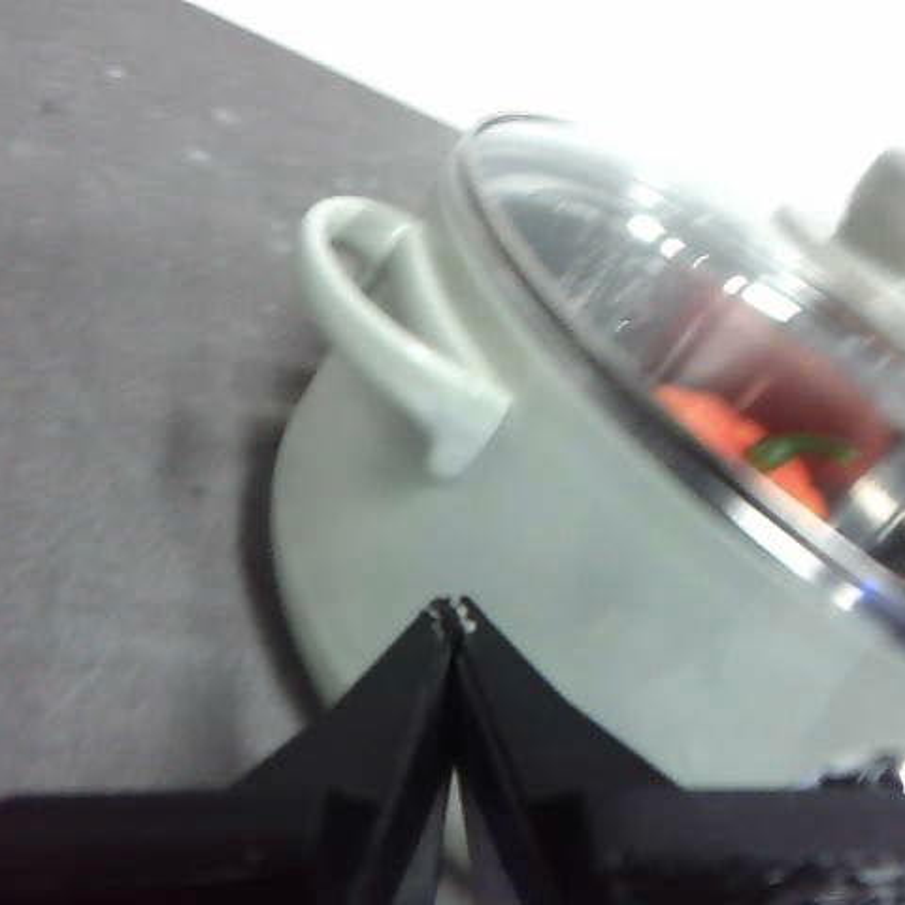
How far is the fingertip position from the steamer at x=551, y=547? Give it in mm. Roughly is fine. Write numbers in words.

fifty-six millimetres

